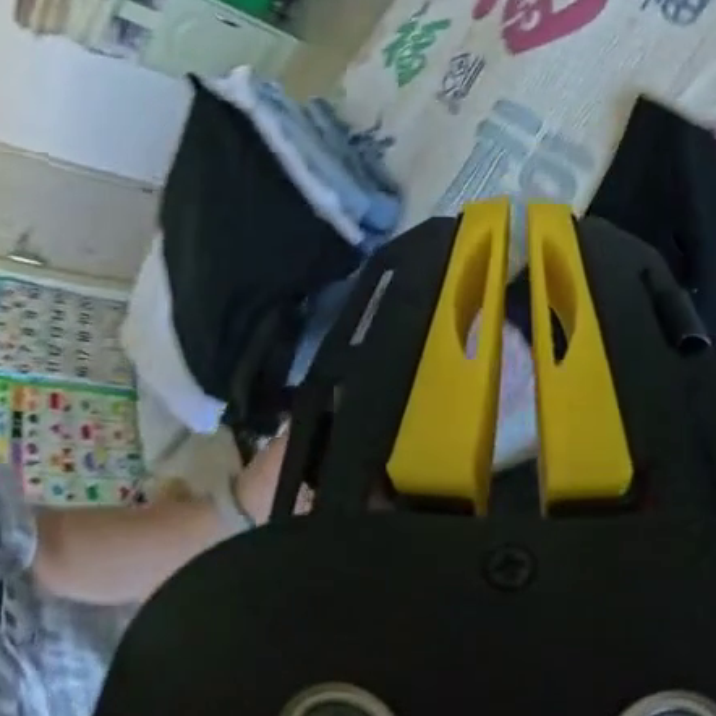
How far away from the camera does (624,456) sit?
2.35 inches

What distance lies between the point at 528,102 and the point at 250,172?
0.802 feet

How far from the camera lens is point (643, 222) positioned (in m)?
0.228

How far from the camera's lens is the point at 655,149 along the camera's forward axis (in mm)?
215

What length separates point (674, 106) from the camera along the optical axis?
200mm

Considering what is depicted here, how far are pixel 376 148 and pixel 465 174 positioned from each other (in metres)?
0.144

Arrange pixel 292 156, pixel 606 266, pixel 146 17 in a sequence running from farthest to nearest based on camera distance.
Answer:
pixel 146 17, pixel 292 156, pixel 606 266

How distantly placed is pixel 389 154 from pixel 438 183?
89 mm

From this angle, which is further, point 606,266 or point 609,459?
point 606,266

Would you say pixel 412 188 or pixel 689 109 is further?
pixel 412 188

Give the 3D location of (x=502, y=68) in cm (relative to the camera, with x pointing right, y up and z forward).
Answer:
(10.9, 23.6, 30.8)

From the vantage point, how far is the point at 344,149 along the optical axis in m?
0.424

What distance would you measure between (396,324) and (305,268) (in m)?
0.290

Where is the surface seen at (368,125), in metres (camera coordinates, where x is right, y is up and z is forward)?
(0.001, 0.254, 0.469)

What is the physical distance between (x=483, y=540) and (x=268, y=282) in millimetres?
348

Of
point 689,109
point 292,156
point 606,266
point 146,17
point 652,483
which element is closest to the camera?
point 652,483

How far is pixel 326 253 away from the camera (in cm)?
36.1

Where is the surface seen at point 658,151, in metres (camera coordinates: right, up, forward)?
(0.181, 0.121, 0.213)

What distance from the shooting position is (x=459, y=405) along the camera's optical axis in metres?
0.073

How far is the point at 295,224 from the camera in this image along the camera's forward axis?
35.8cm

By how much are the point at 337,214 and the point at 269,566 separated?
32.6cm

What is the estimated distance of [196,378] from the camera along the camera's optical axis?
0.461 meters

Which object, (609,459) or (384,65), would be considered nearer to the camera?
(609,459)
